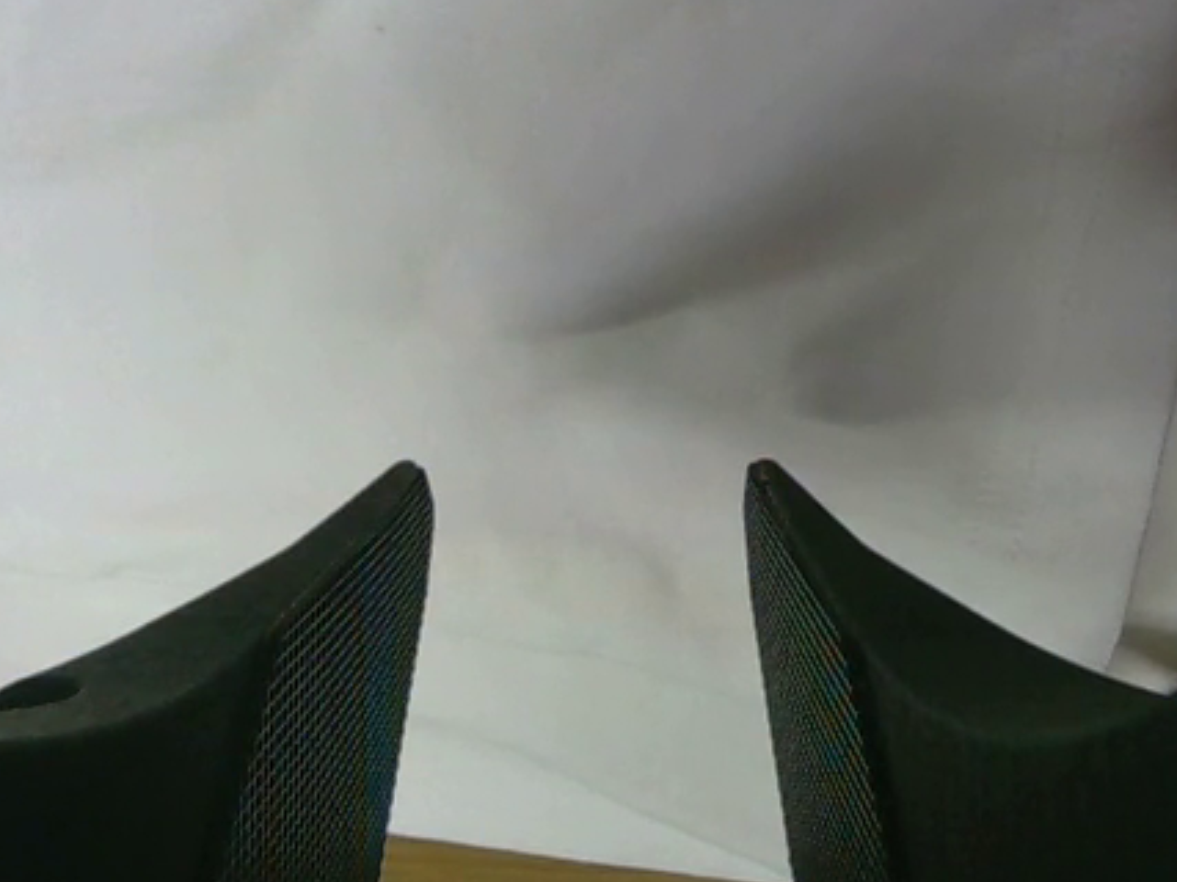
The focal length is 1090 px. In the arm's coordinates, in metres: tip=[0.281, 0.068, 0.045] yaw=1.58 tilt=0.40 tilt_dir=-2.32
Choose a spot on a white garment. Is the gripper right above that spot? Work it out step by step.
White garment: pixel (582, 186)
Spot straight below the gripper: (645, 353)
Error right in the picture ~ -0.009 m
Error up in the picture ~ 0.029 m
Picture right, in the arm's axes = (cos(yaw), sin(yaw)) = (cos(1.58), sin(1.58)) = (-0.009, 1.000)
Picture up, in the arm's axes = (-sin(yaw), cos(yaw)) = (-1.000, -0.009)
Move = error right * picture right + error up * picture up = -0.009 * (-0.009, 1.000) + 0.029 * (-1.000, -0.009) = (-0.029, -0.009) m
Goal = tip + move = (0.281, 0.068) + (-0.029, -0.009) = (0.252, 0.059) m
Length of the move = sqrt((-0.029)**2 + (-0.009)**2) = 0.030 m
Lined up (within 0.02 m)? 0.030 >= 0.02, so no
